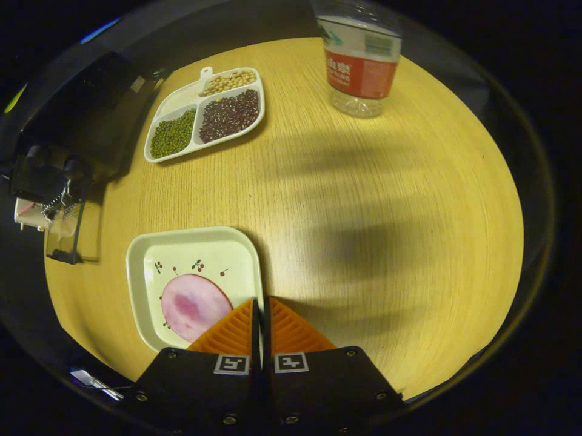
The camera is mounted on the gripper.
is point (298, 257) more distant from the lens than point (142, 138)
no
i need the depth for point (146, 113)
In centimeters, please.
22.6
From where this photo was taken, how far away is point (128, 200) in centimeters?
18.7
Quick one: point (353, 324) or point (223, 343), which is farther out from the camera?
point (353, 324)
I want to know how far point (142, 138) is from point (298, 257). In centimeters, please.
29.4
